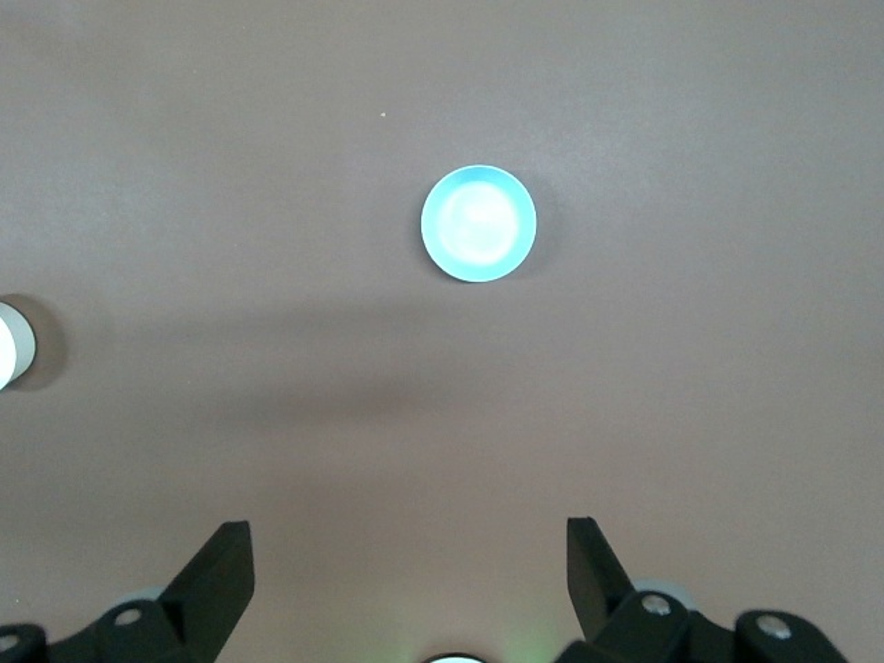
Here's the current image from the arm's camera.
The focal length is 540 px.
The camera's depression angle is 79 deg.
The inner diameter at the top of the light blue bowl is 11.3 cm.
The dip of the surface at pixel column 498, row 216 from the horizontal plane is 2 deg.
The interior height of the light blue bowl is 2.3 cm.
